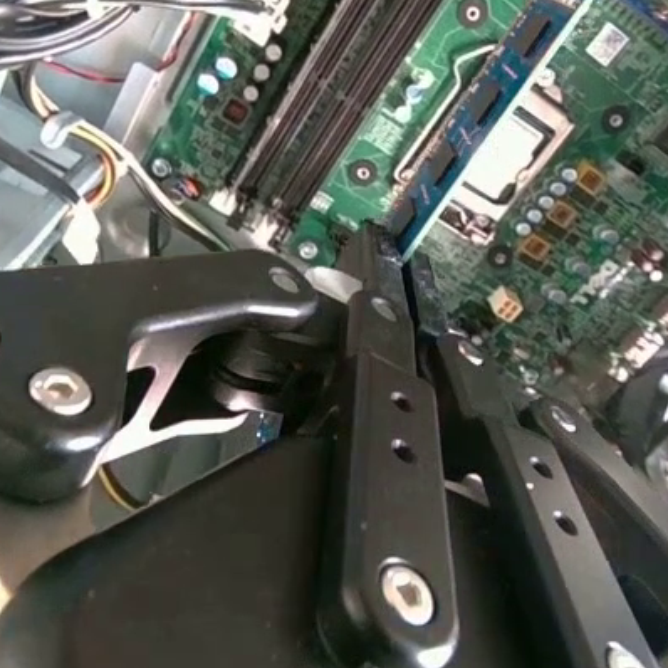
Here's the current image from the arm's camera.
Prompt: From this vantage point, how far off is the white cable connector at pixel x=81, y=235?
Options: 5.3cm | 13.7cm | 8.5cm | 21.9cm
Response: 21.9cm

